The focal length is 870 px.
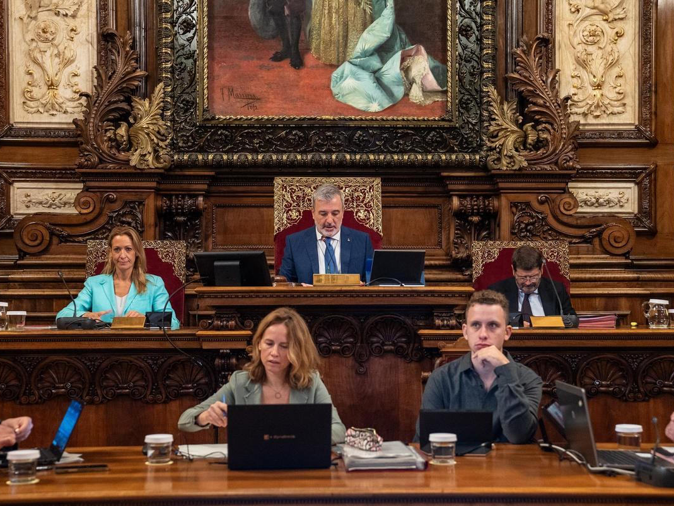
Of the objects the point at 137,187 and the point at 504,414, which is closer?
the point at 504,414

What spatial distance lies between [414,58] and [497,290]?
2.07m

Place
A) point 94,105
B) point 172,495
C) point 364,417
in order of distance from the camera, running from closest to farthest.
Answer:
1. point 172,495
2. point 364,417
3. point 94,105

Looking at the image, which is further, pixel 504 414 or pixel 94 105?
pixel 94 105

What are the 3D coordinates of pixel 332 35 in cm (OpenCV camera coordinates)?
(-3, -165, 663)

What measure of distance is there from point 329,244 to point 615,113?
263 centimetres

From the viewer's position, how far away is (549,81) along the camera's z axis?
645 centimetres

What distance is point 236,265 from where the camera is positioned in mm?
4337

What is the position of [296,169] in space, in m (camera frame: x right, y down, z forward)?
(-0.30, -0.63, 6.59)

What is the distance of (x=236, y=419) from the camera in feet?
8.52

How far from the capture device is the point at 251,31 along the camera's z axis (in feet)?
21.7

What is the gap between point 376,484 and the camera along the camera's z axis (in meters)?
2.37

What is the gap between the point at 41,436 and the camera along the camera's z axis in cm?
426

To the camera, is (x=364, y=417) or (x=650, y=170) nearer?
(x=364, y=417)

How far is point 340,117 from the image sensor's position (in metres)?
6.59

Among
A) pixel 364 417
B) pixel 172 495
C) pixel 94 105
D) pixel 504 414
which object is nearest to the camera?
pixel 172 495

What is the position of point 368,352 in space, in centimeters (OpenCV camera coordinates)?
(16, 49, 433)

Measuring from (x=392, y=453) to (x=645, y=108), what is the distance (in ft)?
16.2

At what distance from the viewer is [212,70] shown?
657 centimetres

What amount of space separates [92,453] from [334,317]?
1.70 metres

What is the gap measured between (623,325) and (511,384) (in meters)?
3.21

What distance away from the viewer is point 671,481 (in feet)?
7.61

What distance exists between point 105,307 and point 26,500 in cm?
323
